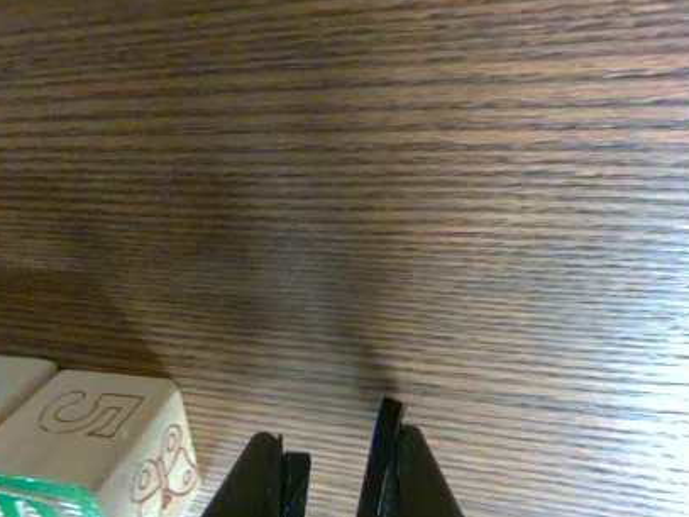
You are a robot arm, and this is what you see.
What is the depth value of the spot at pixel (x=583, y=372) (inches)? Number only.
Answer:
3.6
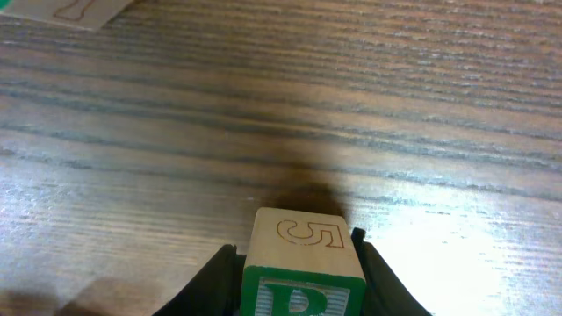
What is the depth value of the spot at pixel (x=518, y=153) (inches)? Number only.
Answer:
3.7
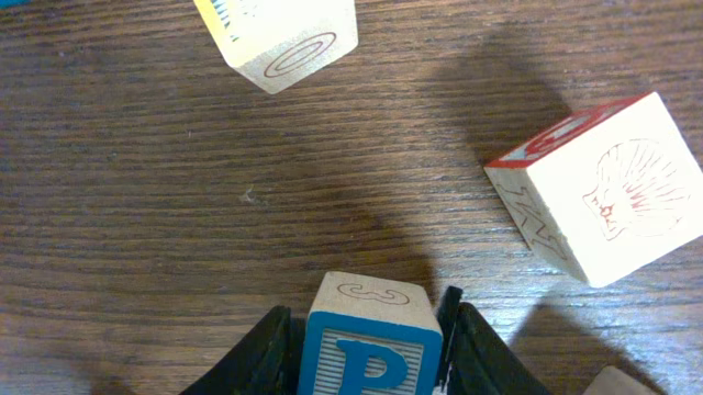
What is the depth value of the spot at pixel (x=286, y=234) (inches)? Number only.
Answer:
4.4
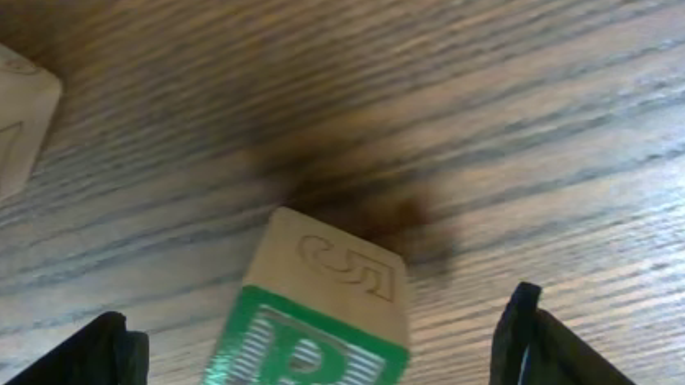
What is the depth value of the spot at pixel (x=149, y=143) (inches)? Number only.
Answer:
4.4
